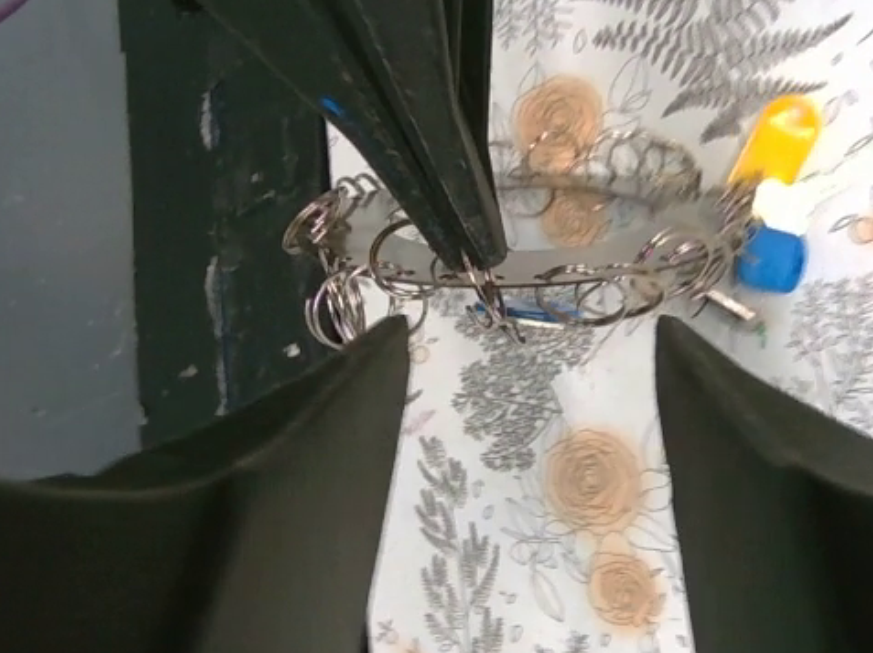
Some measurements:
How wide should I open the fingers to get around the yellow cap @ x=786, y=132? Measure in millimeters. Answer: 21
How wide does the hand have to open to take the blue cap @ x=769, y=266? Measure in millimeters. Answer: 22
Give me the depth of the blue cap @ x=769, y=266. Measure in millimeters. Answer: 255
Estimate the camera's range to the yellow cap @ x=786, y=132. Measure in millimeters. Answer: 266
